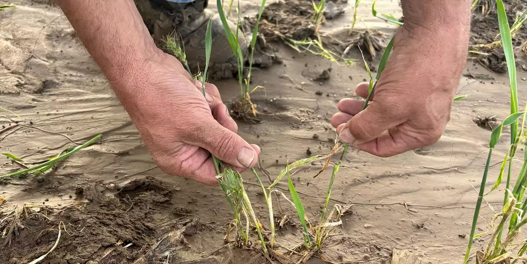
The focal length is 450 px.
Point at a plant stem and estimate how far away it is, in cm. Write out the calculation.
Position in the image: (327, 197)
Edges: (317, 247), (344, 145)
Size in pixels = √((344 − 317)² + (247 − 145)²) = 106 px
Real size ≈ 10.4 cm
Depth = focal length × real size ÷ size in pixels = 450 × 10.4 ÷ 106 = 44.2 cm
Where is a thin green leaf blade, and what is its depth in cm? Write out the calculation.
Position in the image: (299, 209)
Edges: (285, 167), (310, 248)
Size in pixels = √((310 − 285)² + (248 − 167)²) = 85 px
Real size ≈ 7.7 cm
Depth = focal length × real size ÷ size in pixels = 450 × 7.7 ÷ 85 = 40.8 cm
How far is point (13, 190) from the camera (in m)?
0.51
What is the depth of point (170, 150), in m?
0.44
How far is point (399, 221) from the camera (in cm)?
50.3
